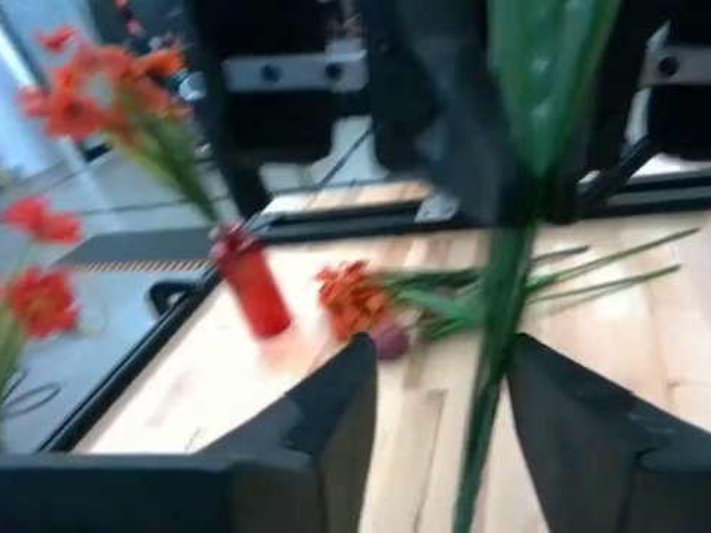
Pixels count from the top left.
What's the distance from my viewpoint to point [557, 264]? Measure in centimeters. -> Approx. 52.1 cm
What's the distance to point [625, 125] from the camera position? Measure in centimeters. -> Approx. 13.3 cm
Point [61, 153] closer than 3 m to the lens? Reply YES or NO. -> NO
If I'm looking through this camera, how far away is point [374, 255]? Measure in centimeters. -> Approx. 65.1 cm
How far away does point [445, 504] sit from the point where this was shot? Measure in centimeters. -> Approx. 32.9 cm
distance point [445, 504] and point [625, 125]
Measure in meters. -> Approx. 0.286 m
